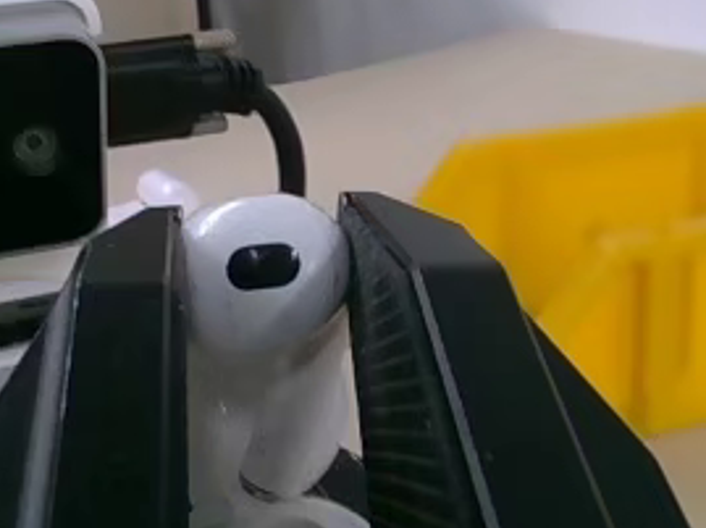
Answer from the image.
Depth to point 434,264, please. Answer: 81 mm
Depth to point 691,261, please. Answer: 343 mm
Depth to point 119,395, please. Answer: 66 mm
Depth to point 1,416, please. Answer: 67 mm
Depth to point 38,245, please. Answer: 173 mm
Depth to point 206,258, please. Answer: 93 mm
